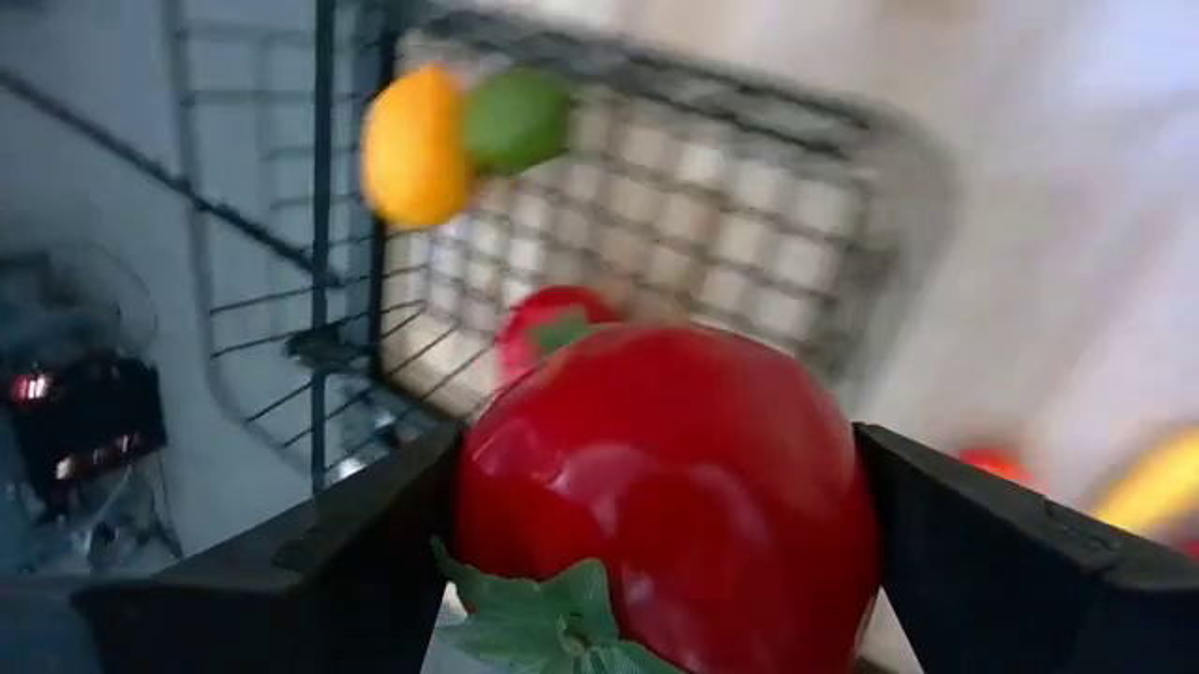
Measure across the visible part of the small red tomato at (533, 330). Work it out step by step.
Physical size ≈ 5.4 cm
Opposite edges: (498, 351), (597, 294)
Apparent size = √((597 − 498)² + (351 − 294)²) = 114 px
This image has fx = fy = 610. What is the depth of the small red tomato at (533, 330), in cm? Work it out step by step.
Distance from the camera = focal length × physical size ÷ apparent size = 610 × 5.4 ÷ 114 = 28.9 cm
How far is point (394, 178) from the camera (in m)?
0.29
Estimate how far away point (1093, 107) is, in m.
0.20
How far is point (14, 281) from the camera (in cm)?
262.9
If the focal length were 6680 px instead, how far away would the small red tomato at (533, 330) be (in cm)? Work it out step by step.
Distance from the camera = focal length × physical size ÷ apparent size = 6680 × 5.4 ÷ 114 = 316.4 cm
